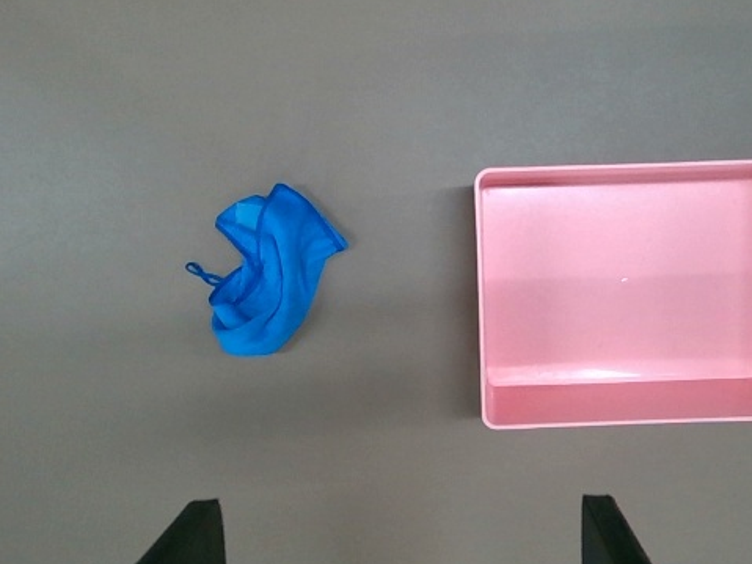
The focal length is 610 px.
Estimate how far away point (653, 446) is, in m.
0.670
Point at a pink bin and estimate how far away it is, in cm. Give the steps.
Location: (653, 292)
Opposite edges: (655, 164), (663, 422)
Size in pixels = √((663 - 655)² + (422 - 164)²) = 258 px
Real size ≈ 25.4 cm
Distance from the camera = focal length × real size / size in pixels = 610 × 25.4 / 258 = 60.1 cm
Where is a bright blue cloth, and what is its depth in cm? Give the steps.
Location: (284, 238)
Opposite edges: (216, 336), (305, 199)
Size in pixels = √((305 - 216)² + (336 - 199)²) = 163 px
Real size ≈ 17.5 cm
Distance from the camera = focal length × real size / size in pixels = 610 × 17.5 / 163 = 65.5 cm
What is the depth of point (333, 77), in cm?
62.2
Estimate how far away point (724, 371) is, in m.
0.656
